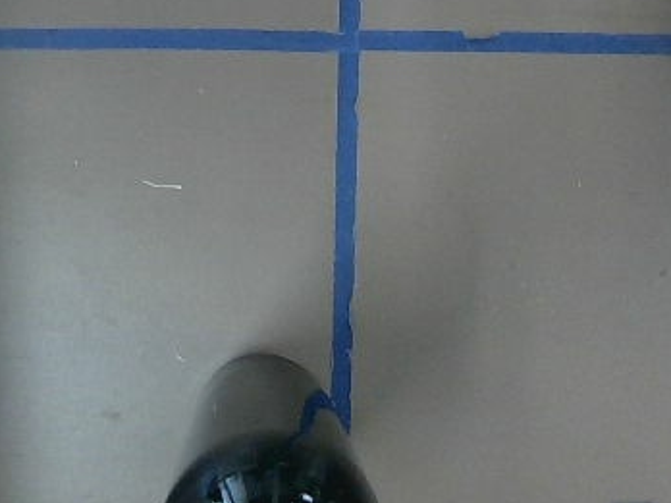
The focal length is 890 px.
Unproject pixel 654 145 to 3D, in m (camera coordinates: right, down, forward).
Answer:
(0.151, -0.051, 0.434)

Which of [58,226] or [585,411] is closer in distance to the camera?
[58,226]

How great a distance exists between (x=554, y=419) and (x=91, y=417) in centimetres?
22.1

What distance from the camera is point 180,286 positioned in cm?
42.2

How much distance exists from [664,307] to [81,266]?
279 mm

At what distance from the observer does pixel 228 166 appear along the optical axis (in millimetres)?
419

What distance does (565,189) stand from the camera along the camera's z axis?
0.432 m

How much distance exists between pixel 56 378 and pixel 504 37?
0.268 meters

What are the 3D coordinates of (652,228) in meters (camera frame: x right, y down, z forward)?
(0.151, -0.011, 0.437)

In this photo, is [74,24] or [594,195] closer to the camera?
[74,24]

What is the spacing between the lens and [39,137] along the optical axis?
0.411 m

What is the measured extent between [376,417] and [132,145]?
175mm

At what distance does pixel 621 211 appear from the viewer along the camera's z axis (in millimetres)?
435

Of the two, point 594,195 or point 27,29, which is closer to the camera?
point 27,29

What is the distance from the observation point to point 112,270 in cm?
41.9

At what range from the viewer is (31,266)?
0.416 m

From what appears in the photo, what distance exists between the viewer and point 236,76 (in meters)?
0.415

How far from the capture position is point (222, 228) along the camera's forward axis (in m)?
0.421

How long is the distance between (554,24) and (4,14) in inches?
10.23

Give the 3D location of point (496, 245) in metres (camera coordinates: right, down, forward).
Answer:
(0.076, -0.003, 0.432)

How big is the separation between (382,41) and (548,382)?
0.595 ft
